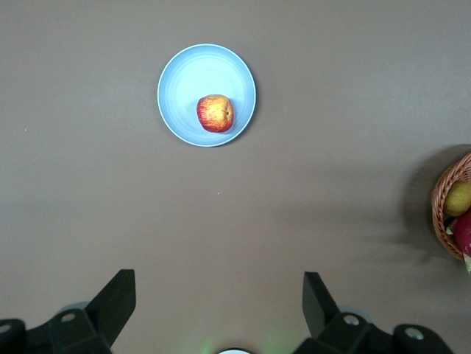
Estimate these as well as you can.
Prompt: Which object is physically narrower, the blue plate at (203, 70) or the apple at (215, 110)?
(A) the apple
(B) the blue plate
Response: A

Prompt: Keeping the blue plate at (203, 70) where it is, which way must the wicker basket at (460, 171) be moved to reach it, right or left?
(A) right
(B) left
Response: B

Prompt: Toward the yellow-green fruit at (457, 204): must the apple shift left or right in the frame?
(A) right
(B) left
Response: A

